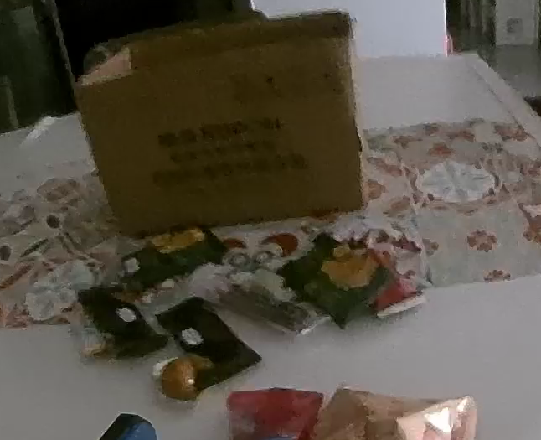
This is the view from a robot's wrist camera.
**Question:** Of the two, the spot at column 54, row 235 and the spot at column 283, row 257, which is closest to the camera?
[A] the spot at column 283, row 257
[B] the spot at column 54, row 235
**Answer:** [A]

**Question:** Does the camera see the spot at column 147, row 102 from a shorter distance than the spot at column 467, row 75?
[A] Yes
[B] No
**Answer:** [A]

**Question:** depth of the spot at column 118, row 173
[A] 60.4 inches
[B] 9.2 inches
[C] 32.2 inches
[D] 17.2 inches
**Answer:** [D]

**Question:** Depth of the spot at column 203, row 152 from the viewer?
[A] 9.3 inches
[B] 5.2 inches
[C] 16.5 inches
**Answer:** [C]

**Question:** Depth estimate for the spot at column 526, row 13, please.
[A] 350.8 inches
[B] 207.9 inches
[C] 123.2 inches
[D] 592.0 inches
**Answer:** [C]

